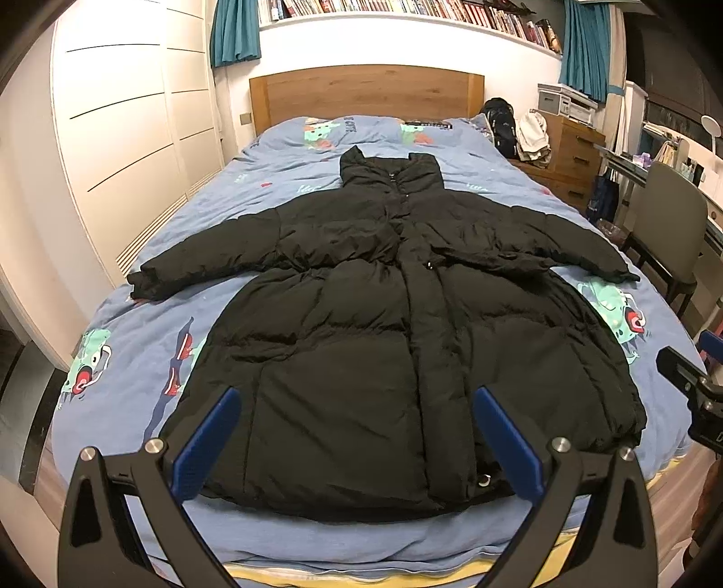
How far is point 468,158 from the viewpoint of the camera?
1.083m

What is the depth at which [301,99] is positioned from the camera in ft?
4.753

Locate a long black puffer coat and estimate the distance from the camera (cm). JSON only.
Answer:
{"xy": [384, 325], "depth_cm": 30.8}

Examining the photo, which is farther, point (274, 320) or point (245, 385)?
point (274, 320)

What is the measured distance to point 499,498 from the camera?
7.89 inches

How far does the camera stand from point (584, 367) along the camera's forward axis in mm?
243

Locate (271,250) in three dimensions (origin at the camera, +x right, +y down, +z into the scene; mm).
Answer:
(-154, -97, 475)

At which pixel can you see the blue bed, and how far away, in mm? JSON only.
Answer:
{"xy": [135, 361], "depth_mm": 359}

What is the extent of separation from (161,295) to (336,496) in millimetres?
488

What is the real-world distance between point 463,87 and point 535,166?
0.729 metres

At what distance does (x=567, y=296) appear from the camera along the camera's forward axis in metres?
0.344

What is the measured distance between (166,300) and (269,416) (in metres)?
0.380

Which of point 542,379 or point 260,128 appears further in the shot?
point 260,128

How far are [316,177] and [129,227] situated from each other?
804mm

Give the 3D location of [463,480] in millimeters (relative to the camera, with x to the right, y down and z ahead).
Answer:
(85, 141, 180)

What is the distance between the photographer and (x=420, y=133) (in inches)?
50.70

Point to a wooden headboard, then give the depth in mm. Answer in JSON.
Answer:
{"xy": [365, 96], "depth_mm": 1442}

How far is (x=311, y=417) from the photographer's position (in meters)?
0.235

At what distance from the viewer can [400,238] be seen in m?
0.478

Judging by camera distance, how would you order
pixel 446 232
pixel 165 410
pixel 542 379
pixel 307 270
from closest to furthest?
pixel 542 379 → pixel 165 410 → pixel 307 270 → pixel 446 232
